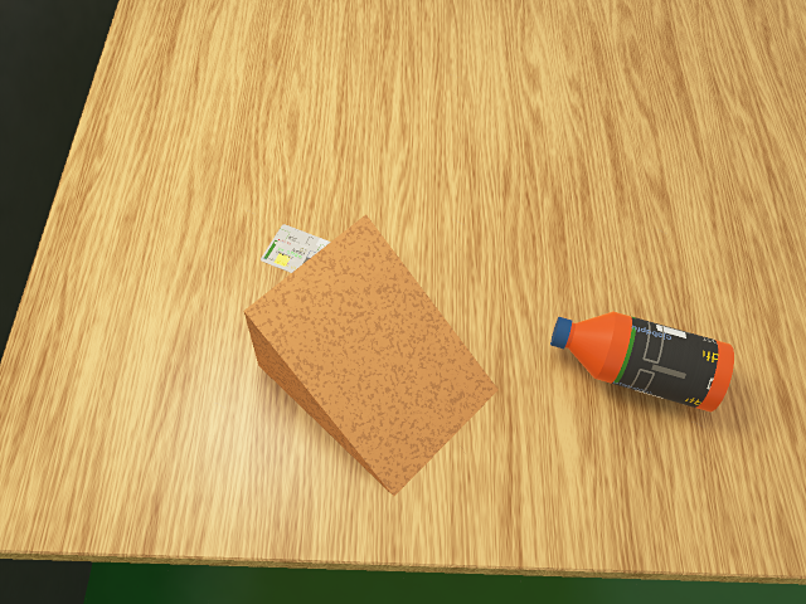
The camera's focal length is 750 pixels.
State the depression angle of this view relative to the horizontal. 59°
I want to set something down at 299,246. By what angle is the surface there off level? 0°
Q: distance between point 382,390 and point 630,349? 23.6 cm
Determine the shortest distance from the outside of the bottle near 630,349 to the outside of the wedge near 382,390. 6.8 cm
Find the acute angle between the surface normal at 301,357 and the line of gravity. 30°
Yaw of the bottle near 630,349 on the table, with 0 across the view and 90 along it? 17°
